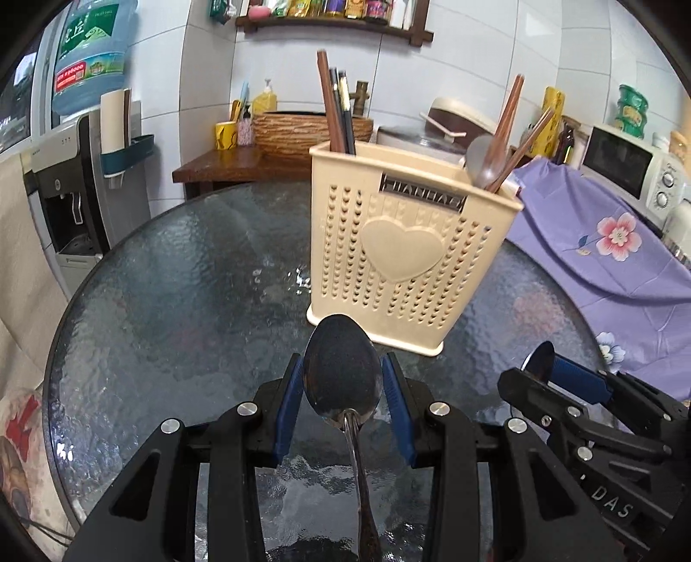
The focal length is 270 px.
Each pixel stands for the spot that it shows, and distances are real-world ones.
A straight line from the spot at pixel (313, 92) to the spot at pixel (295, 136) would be 45.9 centimeters long.
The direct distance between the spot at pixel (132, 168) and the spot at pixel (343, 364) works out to 90.5 centimeters.
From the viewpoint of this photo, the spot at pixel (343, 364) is 11.1 centimeters away.
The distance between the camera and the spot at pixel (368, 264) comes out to 19.3 centimeters.
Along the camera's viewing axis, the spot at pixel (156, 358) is 19.0 centimeters out.
